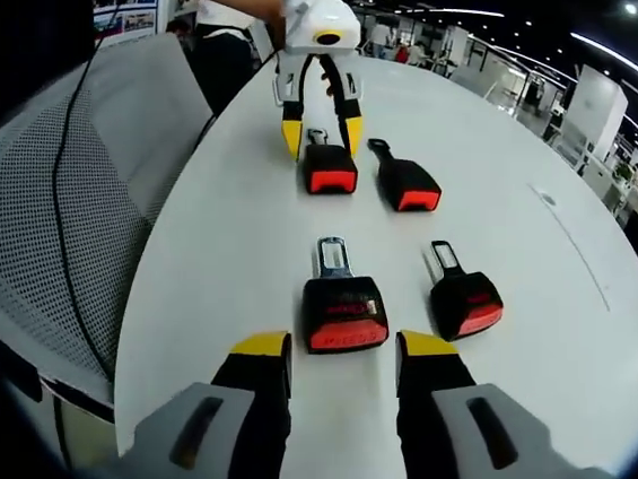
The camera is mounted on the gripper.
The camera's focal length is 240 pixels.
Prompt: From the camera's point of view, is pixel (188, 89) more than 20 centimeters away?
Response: Yep.

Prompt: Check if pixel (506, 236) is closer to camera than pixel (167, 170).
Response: Yep.

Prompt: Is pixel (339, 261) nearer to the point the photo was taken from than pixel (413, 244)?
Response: Yep.

